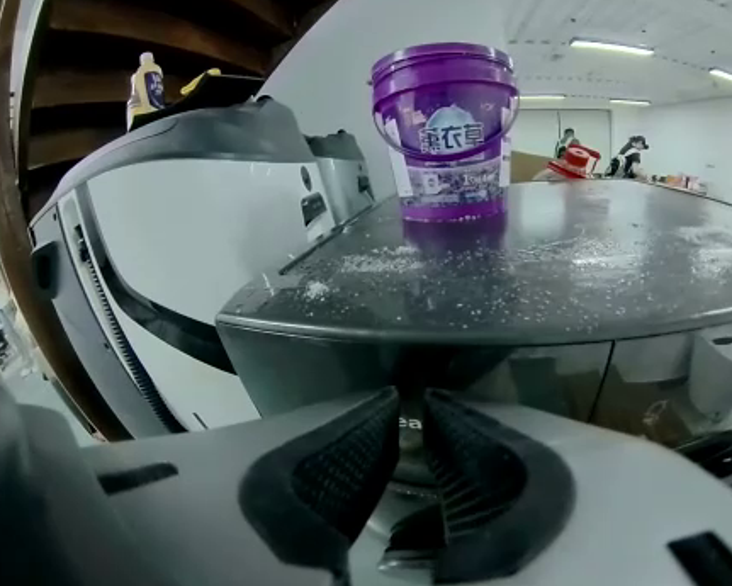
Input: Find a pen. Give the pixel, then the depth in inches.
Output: no pen in this image
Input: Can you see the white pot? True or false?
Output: false
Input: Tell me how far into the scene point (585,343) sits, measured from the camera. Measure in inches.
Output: 2.8
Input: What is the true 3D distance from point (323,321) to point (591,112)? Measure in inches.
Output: 262.8
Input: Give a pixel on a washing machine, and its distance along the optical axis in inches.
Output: (546,276), 4.3 in
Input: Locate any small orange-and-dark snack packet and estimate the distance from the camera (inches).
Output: not in frame
